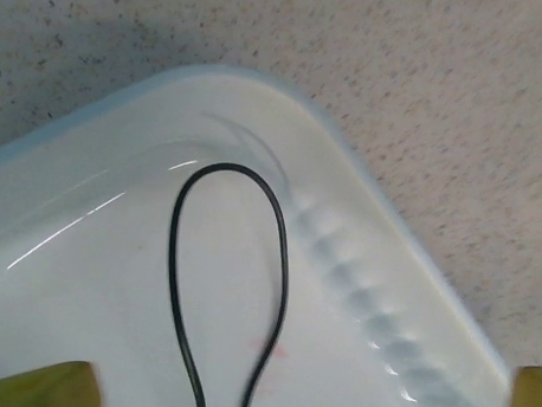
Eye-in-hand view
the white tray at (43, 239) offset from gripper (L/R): left: 10 cm
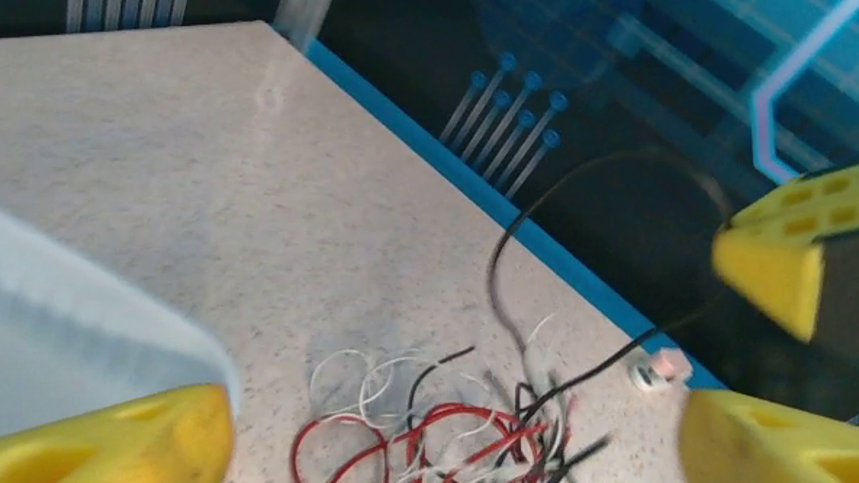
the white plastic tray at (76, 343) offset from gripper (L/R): left: 21 cm
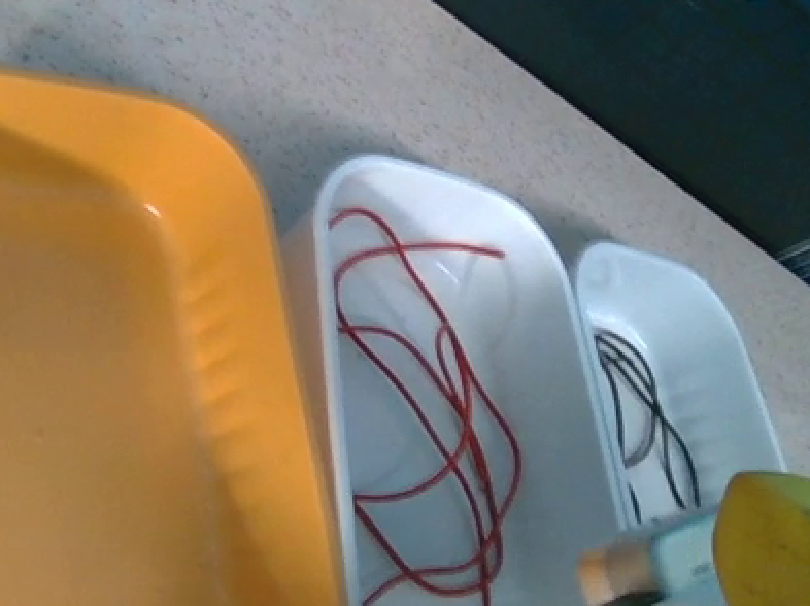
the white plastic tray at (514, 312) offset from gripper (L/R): right: 11 cm
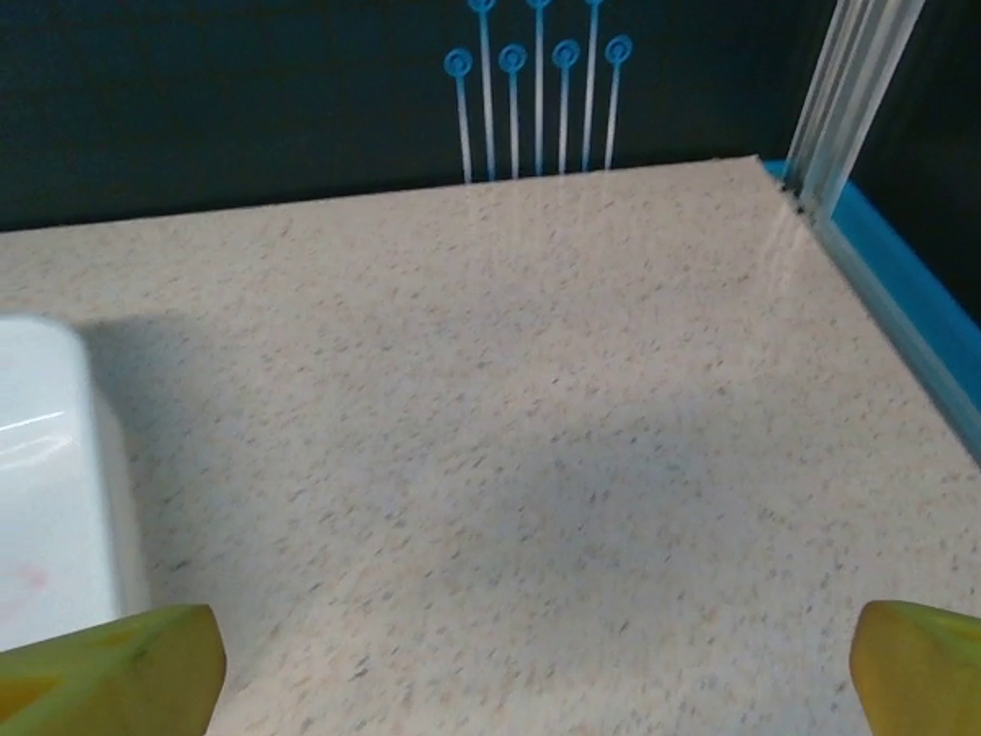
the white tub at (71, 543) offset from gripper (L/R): left: 21 cm
